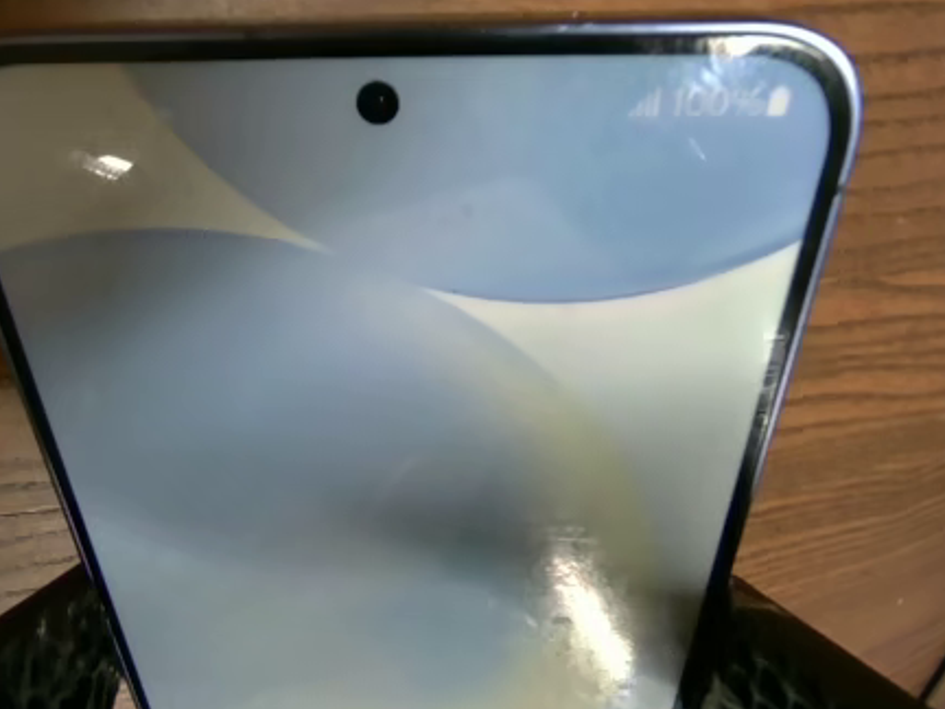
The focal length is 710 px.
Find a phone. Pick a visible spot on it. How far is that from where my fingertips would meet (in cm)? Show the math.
Where the fingertips would meet: at (412, 606), depth ≈ 9.5 cm
Phone: at (401, 268), depth ≈ 6.9 cm
Forward = object depth - fingertip depth = 6.9 - 9.5 = -2.6 cm
Right of the fingertips ≈ -0.1 cm
Down from the fingertips ≈ -4.2 cm
Distance = sqrt(forward^2 + right^2 + down^2) = sqrt((-2.6)^2 + (-0.1)^2 + (-4.2)^2) = 4.9 cm
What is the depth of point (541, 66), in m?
0.06
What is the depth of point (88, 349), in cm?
7.2
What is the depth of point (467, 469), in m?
0.08
